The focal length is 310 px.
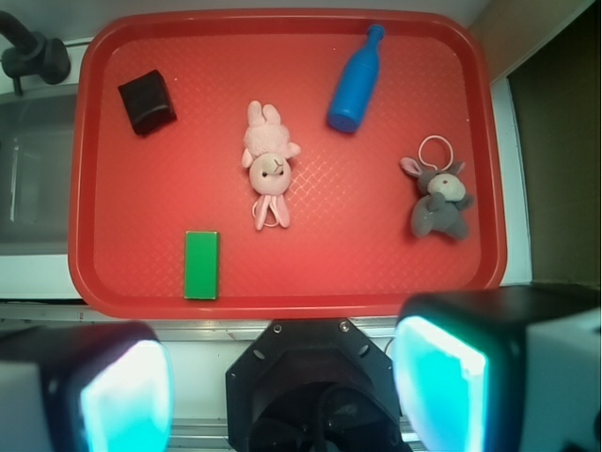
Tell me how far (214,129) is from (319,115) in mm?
104

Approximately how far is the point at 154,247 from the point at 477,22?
0.398m

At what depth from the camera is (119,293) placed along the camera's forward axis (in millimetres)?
289

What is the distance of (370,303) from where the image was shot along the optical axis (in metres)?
0.279

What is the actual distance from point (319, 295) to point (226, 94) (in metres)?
0.216

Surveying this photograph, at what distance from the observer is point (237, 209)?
0.296 meters

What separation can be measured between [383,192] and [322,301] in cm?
11.9

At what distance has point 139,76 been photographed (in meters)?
0.306

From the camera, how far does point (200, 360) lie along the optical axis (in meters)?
0.292

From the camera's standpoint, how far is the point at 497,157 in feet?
0.947

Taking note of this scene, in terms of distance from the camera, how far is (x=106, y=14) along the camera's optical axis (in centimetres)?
29.5

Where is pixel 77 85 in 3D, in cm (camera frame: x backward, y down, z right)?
(-30.9, -15.3, -22.0)

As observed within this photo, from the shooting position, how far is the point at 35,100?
0.309m

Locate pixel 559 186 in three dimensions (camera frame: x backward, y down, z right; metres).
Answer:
(-0.271, -0.041, 0.257)

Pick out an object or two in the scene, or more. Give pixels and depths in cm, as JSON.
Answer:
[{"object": "pink plush bunny", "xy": [269, 165], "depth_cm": 28.0}, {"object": "black block", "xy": [147, 101], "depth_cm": 29.2}, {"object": "blue bottle", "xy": [356, 81], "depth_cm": 28.8}, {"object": "grey plush mouse", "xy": [438, 198], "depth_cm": 27.0}, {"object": "red tray", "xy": [93, 170], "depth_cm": 29.5}, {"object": "green block", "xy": [202, 265], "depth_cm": 28.2}]
